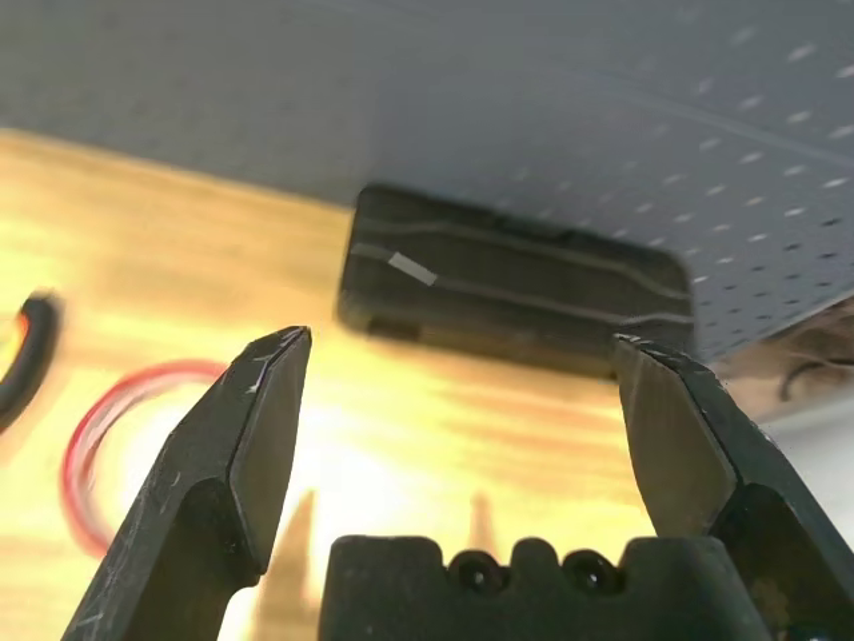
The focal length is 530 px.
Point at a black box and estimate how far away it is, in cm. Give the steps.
Pixel: (514, 281)
Edge pixels: (347, 253), (692, 323)
Size in pixels = √((692 - 347)² + (323 - 253)²) = 352 px
True size ≈ 19.4 cm
Distance = focal length · true size / size in pixels = 530 · 19.4 / 352 = 29.2 cm
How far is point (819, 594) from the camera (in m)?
0.067
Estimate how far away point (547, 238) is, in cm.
30.0
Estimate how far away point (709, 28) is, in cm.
20.7
